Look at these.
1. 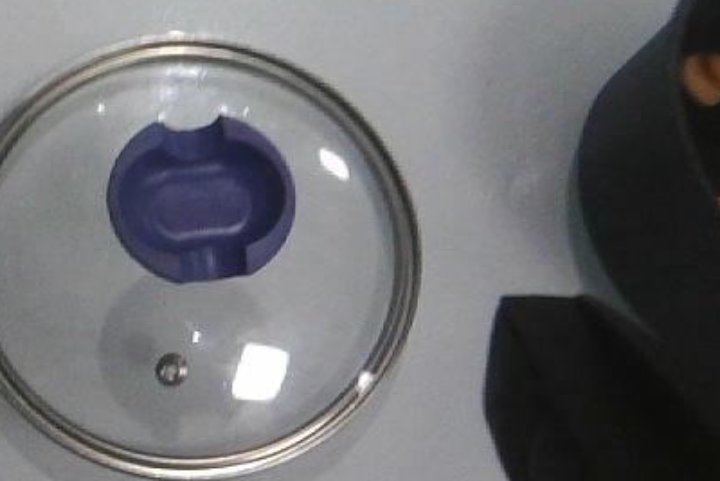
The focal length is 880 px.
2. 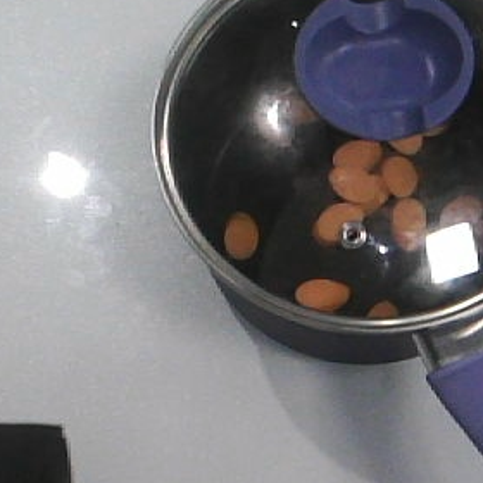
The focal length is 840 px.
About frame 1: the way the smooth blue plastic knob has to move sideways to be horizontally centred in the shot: right.
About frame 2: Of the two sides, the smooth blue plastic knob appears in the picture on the right.
